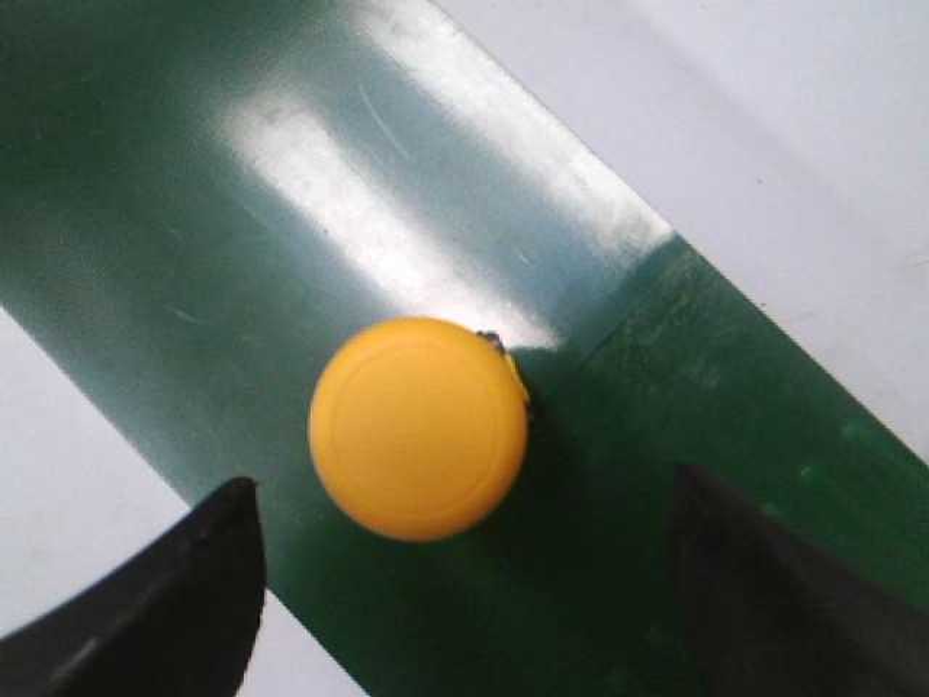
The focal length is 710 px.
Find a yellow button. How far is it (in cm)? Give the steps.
Position in the image: (417, 410)
Opposite edges: (418, 318), (418, 539)
Apparent span = 539 - 318 = 221 px
Physical span ≈ 3.9 cm
Depth = focal length · physical span / apparent span = 710 · 3.9 / 221 = 12.5 cm
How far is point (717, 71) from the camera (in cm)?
27.2
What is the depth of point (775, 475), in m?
0.19
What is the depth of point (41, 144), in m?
0.21
